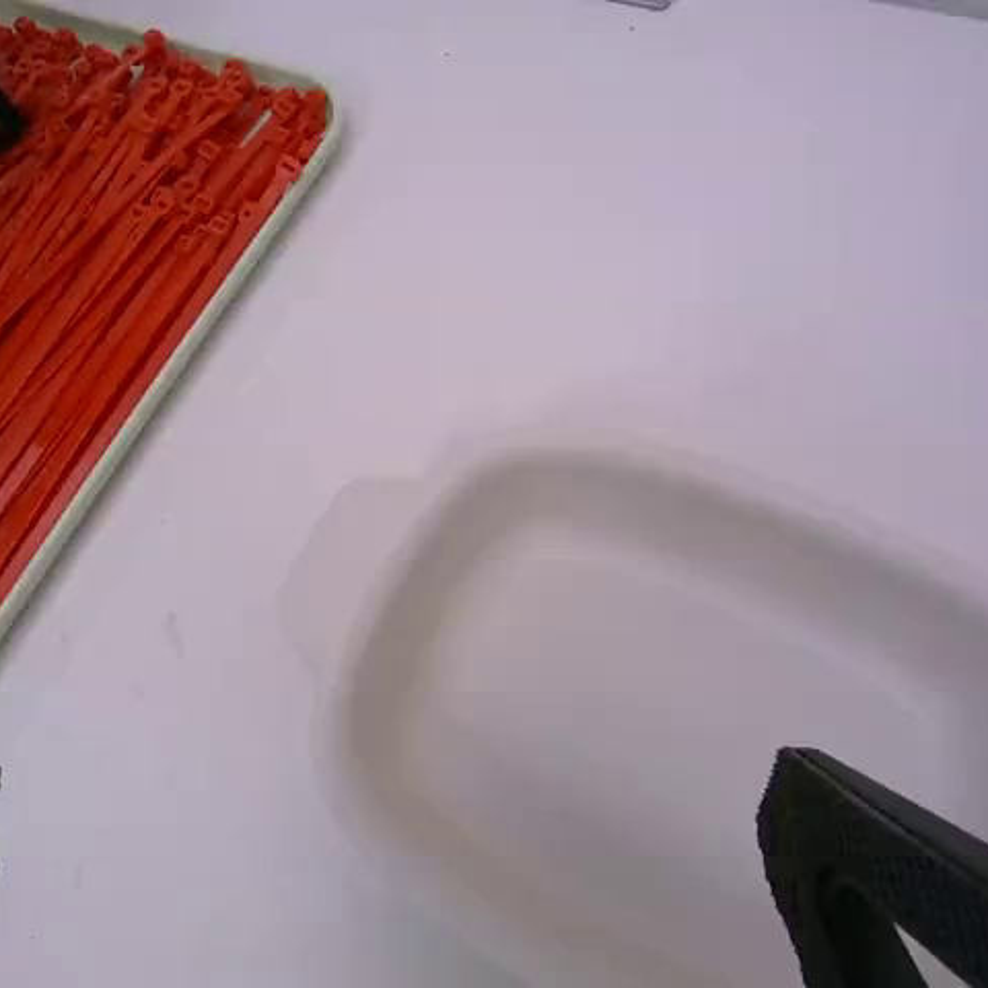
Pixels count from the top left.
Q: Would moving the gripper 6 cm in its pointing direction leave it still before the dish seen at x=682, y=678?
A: Yep.
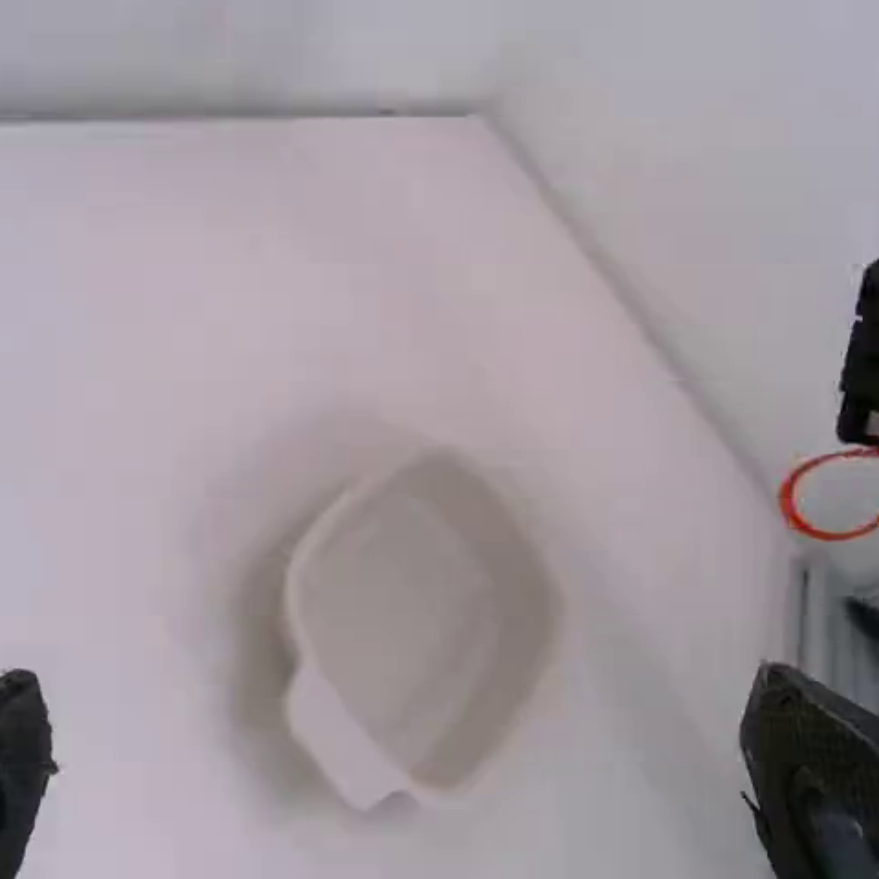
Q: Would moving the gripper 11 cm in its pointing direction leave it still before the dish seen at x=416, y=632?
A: Yep.
